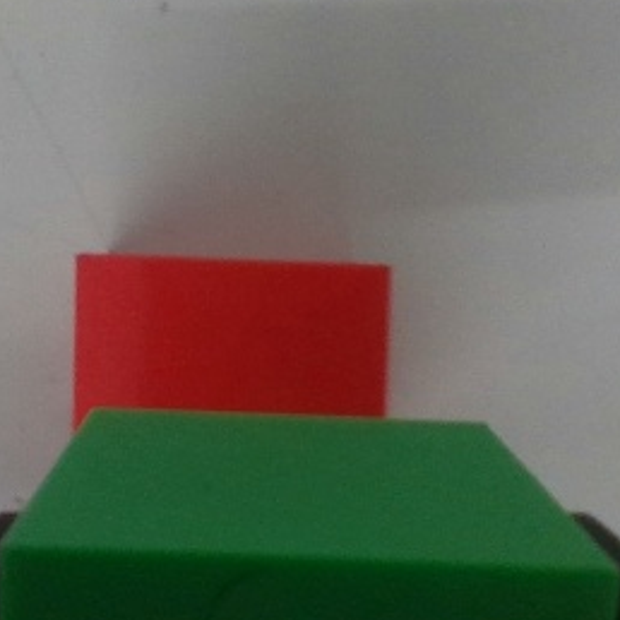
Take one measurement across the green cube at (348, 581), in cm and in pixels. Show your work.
Actual size ≈ 5.4 cm
Edge pixels: (1, 581), (618, 581)
Apparent size = 618 − 1 = 617 px
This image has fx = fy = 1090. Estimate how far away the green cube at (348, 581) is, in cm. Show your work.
Depth = focal length × actual size / apparent size = 1090 × 5.4 / 617 = 9.5 cm
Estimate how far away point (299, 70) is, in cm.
21.4
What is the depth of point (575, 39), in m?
0.214
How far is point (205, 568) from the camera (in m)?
0.093
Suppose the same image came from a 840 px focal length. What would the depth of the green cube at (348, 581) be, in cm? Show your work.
Depth = focal length × actual size / apparent size = 840 × 5.4 / 617 = 7.4 cm
